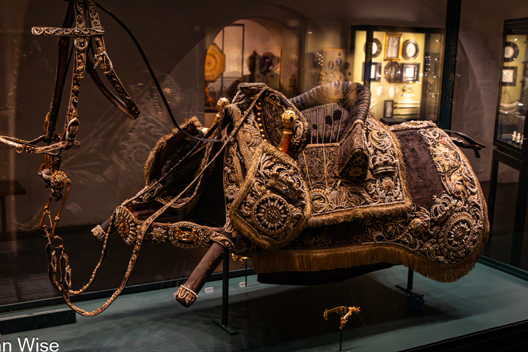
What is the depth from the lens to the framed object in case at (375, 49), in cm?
362.1
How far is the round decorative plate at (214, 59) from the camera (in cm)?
328.7
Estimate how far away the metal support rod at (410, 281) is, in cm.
322.5
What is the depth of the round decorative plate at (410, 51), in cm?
374.0
